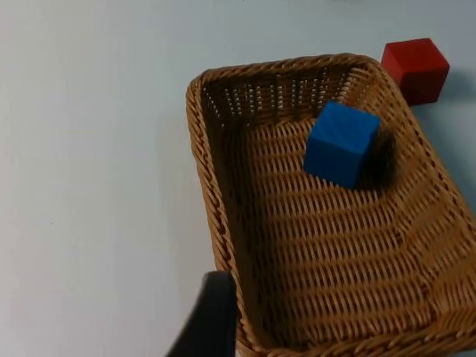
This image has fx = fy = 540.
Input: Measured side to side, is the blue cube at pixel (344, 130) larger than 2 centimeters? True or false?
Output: True.
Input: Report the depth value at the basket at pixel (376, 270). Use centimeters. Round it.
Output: 45
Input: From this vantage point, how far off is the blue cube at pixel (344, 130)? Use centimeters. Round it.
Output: 48
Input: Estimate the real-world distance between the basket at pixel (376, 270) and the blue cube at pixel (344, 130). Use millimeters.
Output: 121
